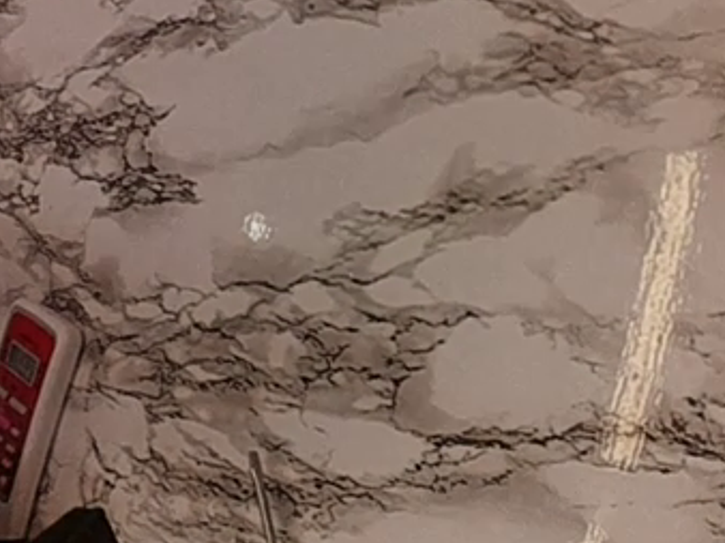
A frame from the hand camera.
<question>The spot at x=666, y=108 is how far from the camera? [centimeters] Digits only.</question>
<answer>26.7</answer>
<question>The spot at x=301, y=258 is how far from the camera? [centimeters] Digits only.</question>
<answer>32.4</answer>
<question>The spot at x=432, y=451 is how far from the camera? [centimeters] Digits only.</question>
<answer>28.4</answer>
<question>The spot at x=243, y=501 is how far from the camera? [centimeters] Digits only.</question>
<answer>31.6</answer>
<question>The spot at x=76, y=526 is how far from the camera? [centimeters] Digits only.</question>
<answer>9.1</answer>
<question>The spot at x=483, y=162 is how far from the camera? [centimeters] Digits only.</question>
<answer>29.6</answer>
